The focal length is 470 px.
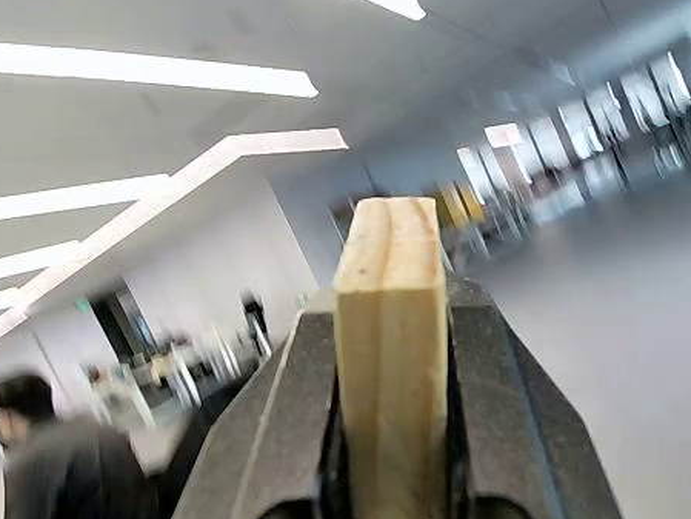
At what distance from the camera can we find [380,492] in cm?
6.4

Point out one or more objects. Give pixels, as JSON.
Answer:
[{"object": "wooden bar", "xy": [393, 241]}]

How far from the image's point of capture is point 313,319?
72 mm

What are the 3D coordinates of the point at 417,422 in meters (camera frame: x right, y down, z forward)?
(0.010, 0.021, 0.061)

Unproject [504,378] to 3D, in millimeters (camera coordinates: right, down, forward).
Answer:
(21, 16, 60)

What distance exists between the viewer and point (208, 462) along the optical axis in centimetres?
6.0

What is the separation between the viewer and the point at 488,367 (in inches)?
2.45

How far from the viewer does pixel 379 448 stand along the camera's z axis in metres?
0.062

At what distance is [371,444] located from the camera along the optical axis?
0.062 metres

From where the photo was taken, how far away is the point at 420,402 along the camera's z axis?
0.197 feet

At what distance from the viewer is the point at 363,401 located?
0.061 m
